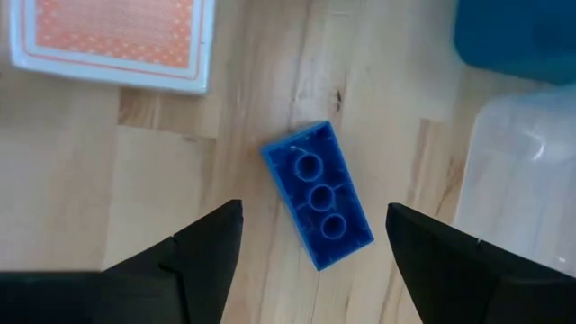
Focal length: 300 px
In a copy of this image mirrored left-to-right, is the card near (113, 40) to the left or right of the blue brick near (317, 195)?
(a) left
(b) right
b
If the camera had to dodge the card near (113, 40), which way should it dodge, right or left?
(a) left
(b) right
b
